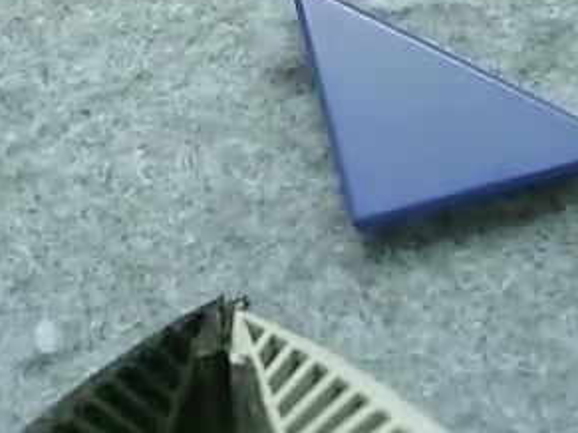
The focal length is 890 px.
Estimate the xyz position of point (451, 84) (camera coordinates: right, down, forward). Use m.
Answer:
(0.027, -0.022, 0.151)

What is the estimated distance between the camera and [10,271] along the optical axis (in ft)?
0.556

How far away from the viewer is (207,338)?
0.402 ft

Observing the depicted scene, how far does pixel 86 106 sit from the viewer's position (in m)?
0.174

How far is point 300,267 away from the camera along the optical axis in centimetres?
15.9

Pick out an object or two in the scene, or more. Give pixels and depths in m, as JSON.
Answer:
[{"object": "purple triangle", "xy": [428, 112], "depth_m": 0.150}]

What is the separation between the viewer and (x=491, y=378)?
149 millimetres

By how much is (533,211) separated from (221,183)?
0.056 metres

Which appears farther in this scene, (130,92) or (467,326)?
(130,92)

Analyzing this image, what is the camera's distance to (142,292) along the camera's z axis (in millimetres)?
163

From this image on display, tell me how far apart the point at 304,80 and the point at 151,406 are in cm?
7.9

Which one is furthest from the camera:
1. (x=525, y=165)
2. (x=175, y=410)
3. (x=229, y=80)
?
(x=229, y=80)

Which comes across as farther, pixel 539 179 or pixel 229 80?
pixel 229 80

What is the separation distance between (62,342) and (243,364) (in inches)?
2.40

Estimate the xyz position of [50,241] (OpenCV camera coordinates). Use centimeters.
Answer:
(-4.5, 0.5, 16.9)

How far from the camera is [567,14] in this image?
0.160 metres

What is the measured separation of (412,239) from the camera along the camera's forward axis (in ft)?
0.512

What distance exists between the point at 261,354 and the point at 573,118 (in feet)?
0.221
